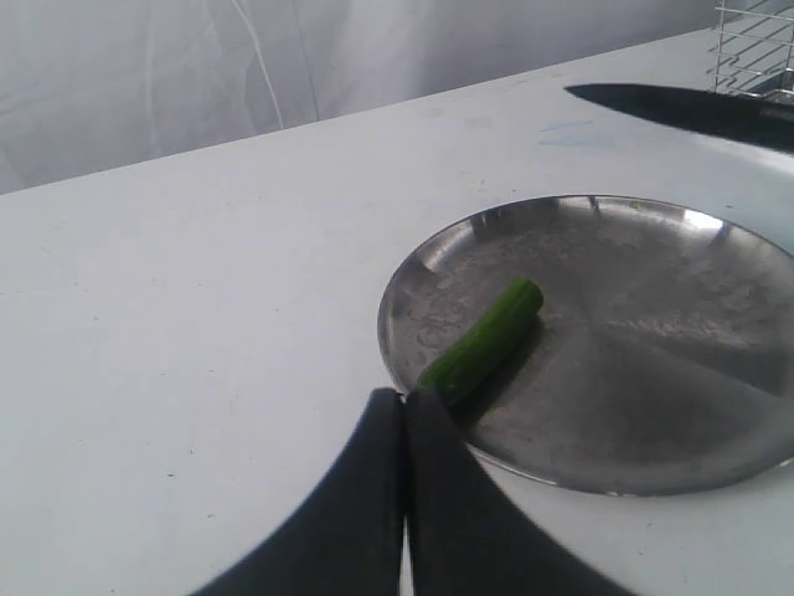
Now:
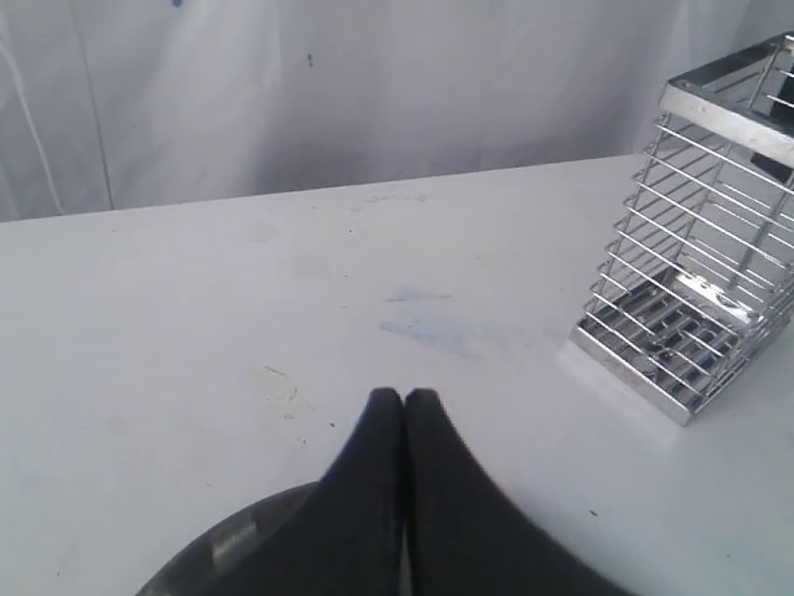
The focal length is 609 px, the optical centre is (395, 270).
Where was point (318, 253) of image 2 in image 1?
[481, 116]
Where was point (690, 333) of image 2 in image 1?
out of view
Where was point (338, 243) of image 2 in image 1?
[495, 110]
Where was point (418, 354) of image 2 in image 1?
[572, 152]
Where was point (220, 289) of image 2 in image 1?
[414, 143]
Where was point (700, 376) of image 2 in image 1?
out of view
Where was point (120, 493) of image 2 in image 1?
[382, 230]
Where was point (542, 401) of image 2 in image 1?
[681, 161]
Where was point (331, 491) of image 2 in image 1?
on the gripper
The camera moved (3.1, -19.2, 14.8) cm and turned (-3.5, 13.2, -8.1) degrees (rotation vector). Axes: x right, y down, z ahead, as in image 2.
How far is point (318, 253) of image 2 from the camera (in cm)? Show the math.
Match in image 1: (481, 116)
Lens distortion: small
With the camera's turn undone = (481, 116) rotated by (3.5, -13.2, 8.1) degrees = (364, 81)
Shift in y = 81 - 253 = -172 px
Pixels from centre = 81 - 270 = -189 px
Depth = (focal length × move down - pixels from centre × move ahead) / shift = (609 × (-19.2) - (-189) × 14.8) / (-172) = (-11692.8 - (-2797.2)) / (-172) = -8895.6 / (-172) = 51.7 cm
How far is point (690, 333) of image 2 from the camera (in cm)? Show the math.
Match in image 1: out of view, so can't triangulate
Depth by eye ≈ 48.7 cm
